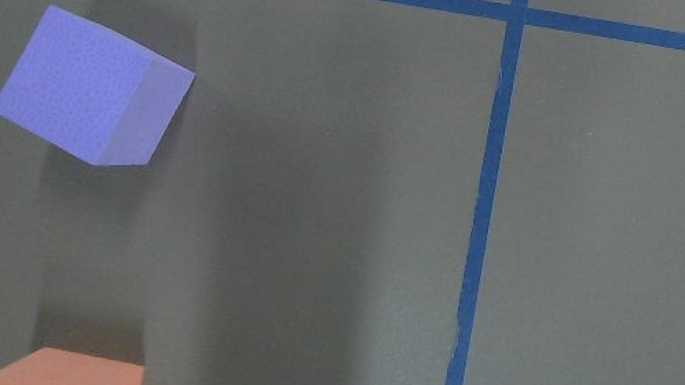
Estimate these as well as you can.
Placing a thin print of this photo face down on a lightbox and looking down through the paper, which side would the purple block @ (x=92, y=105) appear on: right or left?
right
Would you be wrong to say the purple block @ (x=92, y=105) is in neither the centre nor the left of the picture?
yes
